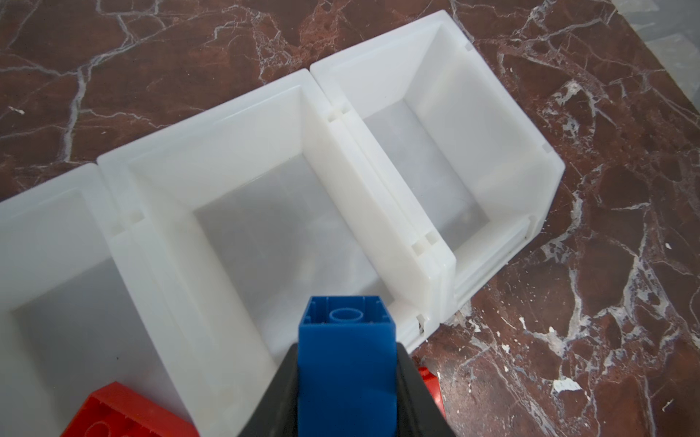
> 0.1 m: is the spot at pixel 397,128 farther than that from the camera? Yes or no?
Yes.
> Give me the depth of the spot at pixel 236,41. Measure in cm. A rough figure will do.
24 cm, roughly.
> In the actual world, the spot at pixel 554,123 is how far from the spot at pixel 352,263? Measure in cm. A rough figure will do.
Approximately 29 cm.
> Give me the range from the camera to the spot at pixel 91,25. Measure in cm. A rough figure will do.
Somewhere near 22 cm.
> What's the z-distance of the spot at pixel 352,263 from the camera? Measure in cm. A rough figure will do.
Looks like 21 cm.
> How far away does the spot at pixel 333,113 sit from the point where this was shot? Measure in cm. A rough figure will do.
15 cm or so.
